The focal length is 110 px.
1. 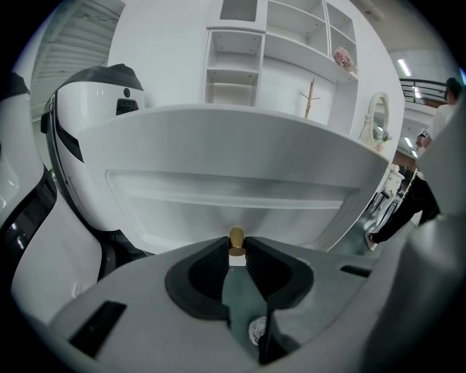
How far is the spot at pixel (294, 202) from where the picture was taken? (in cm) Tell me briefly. I'd estimate 11.5 cm.
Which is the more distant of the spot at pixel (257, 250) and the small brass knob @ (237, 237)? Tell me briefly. The small brass knob @ (237, 237) is farther.
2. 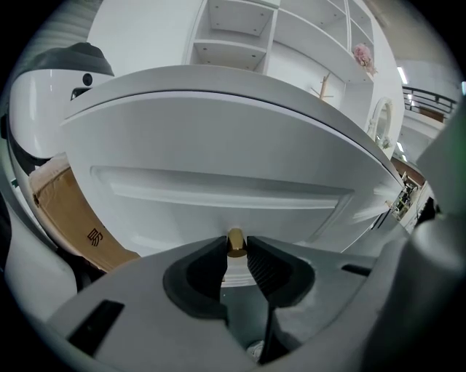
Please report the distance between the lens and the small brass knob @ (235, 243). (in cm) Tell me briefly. I'd estimate 9.9 cm.
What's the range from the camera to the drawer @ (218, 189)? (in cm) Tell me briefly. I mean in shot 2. Approximately 10.2 cm.
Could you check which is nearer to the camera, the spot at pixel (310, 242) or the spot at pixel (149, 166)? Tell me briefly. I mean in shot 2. Going with the spot at pixel (149, 166).
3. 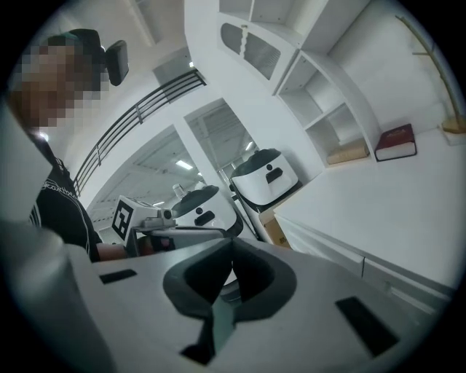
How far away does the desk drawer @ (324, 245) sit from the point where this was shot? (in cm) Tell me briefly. 19.1 cm, roughly.
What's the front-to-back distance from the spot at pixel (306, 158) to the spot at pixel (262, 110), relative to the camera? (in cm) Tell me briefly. 17.5 cm farther.
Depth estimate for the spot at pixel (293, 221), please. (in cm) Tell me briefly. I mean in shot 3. Roughly 31.9 cm.
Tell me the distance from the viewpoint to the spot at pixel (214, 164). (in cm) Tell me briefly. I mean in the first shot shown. It's about 9.7 cm away.
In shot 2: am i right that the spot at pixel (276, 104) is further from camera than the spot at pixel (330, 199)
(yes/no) no
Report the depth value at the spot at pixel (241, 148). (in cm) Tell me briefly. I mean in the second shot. Close to 8.3 cm.
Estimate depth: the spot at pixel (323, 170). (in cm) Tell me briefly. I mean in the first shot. It's 9.9 cm away.
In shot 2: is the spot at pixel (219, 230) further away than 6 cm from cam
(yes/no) yes
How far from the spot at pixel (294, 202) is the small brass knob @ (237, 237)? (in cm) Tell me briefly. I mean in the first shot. Somewhere around 7.5 cm.
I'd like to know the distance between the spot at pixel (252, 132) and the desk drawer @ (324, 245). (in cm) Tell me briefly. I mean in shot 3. It comes to 163.0 cm.
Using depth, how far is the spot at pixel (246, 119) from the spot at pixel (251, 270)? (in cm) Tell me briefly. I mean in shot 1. It's about 14.0 cm.
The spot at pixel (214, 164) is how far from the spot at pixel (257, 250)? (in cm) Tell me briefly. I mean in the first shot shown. About 8.5 cm, straight-line.
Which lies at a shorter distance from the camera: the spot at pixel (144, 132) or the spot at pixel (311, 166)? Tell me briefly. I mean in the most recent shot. The spot at pixel (311, 166) is closest.
